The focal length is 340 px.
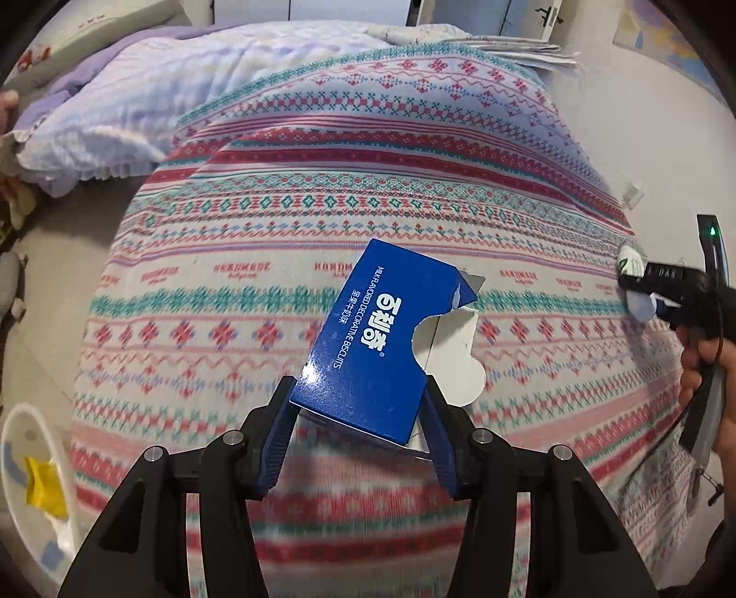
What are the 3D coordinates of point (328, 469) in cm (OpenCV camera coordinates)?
(-1.6, 8.0, 13.2)

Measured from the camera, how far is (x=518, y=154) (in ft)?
0.812

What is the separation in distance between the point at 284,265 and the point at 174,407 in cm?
11.6

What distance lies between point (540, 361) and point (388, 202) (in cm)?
17.4

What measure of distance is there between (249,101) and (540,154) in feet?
1.041

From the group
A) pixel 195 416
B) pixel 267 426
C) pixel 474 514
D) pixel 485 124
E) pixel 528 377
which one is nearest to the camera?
pixel 474 514

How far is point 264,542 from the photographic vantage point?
0.107 meters

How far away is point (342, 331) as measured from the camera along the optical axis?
106mm

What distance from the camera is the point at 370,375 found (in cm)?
9.8

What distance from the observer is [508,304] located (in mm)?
195

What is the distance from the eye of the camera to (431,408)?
8.7 cm

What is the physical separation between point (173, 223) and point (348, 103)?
185 mm

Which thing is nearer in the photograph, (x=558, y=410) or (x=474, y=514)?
(x=474, y=514)

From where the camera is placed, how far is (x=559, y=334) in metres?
0.189

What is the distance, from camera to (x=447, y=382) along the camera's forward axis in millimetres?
107

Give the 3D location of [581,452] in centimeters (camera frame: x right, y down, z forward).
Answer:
(16.0, 10.1, 14.4)

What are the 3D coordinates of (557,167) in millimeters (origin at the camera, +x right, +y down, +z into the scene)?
(242, -179, 259)

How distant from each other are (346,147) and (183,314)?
203mm

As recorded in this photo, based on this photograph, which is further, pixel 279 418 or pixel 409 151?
pixel 409 151

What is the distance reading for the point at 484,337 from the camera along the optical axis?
0.585 feet

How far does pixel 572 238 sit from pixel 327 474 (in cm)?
33.6

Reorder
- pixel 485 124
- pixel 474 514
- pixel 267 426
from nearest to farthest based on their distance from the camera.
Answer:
pixel 474 514 → pixel 267 426 → pixel 485 124

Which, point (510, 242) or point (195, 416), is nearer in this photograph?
point (195, 416)
